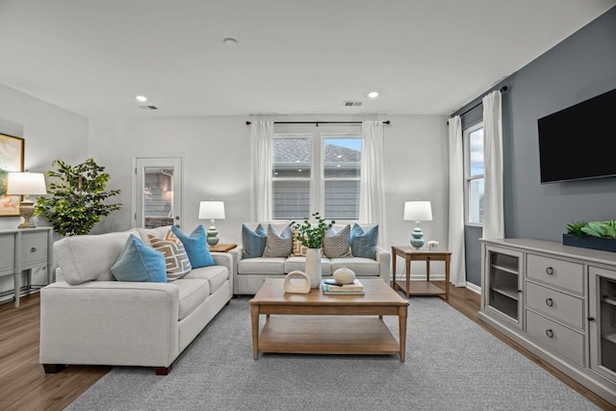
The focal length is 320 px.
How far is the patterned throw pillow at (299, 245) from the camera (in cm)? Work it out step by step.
Opposite edges: (297, 231), (296, 256)
Physical size ~ 32.3 cm
Size in pixels = sqrt((297 - 296)**2 + (256 - 231)**2) = 25 px
Depth = focal length * physical size / size in pixels = 320 * 32.3 / 25 = 413.4 cm
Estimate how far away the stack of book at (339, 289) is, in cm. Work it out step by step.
Opposite edges: (320, 287), (363, 287)
Physical size ~ 33.2 cm
Size in pixels = 363 - 320 = 43 px
Depth = focal length * physical size / size in pixels = 320 * 33.2 / 43 = 247.1 cm
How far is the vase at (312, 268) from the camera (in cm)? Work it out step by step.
Opposite edges: (313, 248), (313, 288)
Physical size ~ 33.5 cm
Size in pixels = 288 - 248 = 40 px
Depth = focal length * physical size / size in pixels = 320 * 33.5 / 40 = 268.0 cm
